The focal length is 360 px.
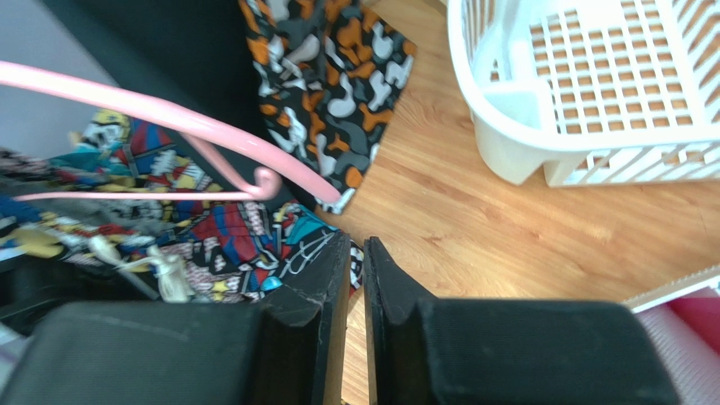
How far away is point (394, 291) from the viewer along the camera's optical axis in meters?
0.085

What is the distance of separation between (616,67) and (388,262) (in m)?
0.489

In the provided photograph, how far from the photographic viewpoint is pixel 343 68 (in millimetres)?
513

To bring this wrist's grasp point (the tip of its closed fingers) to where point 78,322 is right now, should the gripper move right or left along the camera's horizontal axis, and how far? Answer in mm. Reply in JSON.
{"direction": "left", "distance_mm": 26}

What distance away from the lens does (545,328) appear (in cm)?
3.3

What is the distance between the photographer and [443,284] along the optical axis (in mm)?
410

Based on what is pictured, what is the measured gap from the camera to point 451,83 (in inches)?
19.45

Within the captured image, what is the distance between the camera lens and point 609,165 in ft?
1.171

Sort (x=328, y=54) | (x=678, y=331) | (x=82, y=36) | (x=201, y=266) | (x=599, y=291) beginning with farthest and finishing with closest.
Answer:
(x=328, y=54)
(x=201, y=266)
(x=599, y=291)
(x=678, y=331)
(x=82, y=36)

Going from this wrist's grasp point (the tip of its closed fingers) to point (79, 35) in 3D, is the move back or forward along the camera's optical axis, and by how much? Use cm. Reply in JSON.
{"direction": "forward", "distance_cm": 9.0}

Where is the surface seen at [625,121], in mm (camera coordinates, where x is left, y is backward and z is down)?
(-313, -415, -93)

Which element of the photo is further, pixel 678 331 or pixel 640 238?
pixel 640 238

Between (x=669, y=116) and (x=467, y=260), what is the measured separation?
280 millimetres

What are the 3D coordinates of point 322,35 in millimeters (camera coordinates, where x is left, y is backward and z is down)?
(38, -412, -189)

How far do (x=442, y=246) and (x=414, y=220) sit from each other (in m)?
0.046

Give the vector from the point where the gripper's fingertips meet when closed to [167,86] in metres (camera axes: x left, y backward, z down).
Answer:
(0.152, -0.143, -0.110)

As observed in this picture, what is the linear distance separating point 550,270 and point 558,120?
0.598 ft

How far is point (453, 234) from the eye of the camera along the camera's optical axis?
1.398ft

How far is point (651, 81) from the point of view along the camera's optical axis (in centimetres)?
42.4

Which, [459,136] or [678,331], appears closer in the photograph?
[678,331]

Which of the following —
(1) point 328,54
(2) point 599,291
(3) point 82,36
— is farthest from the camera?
(1) point 328,54

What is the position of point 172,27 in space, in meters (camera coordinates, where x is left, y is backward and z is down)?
(0.147, -0.290, -0.140)

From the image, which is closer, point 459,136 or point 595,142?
point 595,142

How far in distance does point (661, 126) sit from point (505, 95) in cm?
21.6

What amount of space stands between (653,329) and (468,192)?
0.217 meters

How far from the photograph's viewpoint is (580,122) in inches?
16.78

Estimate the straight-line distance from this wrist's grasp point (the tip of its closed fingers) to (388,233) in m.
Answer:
0.300
